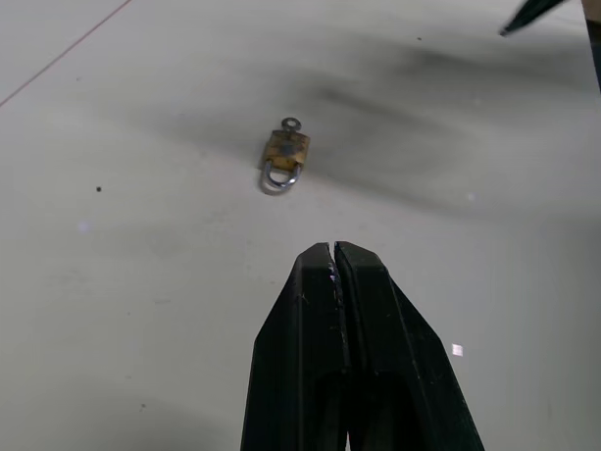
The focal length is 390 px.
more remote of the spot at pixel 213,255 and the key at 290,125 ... key at 290,125
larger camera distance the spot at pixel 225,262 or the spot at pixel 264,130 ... spot at pixel 264,130
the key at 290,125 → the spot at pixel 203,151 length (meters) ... 0.057
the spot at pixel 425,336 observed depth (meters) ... 0.066
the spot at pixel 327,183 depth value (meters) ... 0.218
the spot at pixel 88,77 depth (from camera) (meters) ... 0.257
